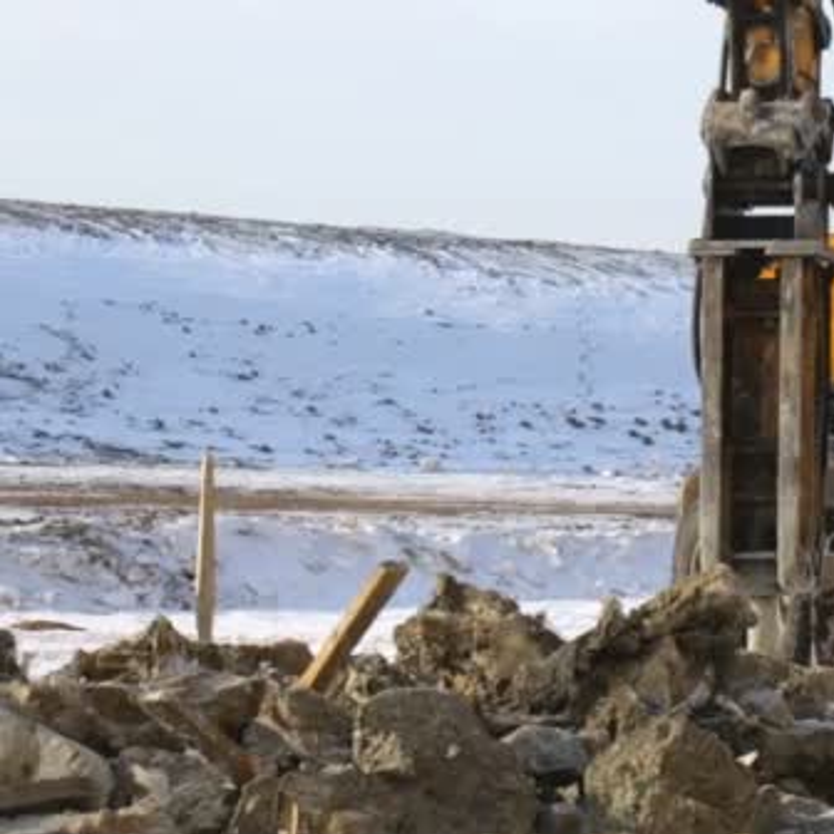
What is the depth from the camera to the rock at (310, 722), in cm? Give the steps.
Opposite edges: (260, 709), (351, 738)
Actual size parallel to the image plane ≈ 24.6 cm
Apparent size = √((351 − 260)² + (738 − 709)²) = 96 px
Focal length ≈ 4350 px
Depth = focal length × actual size ÷ apparent size = 4350 × 24.6 ÷ 96 = 1114.7 cm
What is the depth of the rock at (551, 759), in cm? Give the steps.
Opposite edges: (504, 744), (587, 744)
Actual size parallel to the image plane ≈ 21.9 cm
Apparent size = 587 − 504 = 83 px
Depth = focal length × actual size ÷ apparent size = 4350 × 21.9 ÷ 83 = 1147.8 cm
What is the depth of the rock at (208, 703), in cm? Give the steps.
Opposite edges: (162, 679), (252, 720)
Actual size parallel to the image plane ≈ 26.1 cm
Apparent size = √((252 − 162)² + (720 − 679)²) = 99 px
Depth = focal length × actual size ÷ apparent size = 4350 × 26.1 ÷ 99 = 1146.8 cm
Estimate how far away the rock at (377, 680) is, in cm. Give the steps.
Opposite edges: (330, 694), (401, 669)
Actual size parallel to the image plane ≈ 22.9 cm
Apparent size = √((401 − 330)² + (694 − 669)²) = 75 px
Depth = focal length × actual size ÷ apparent size = 4350 × 22.9 ÷ 75 = 1328.2 cm
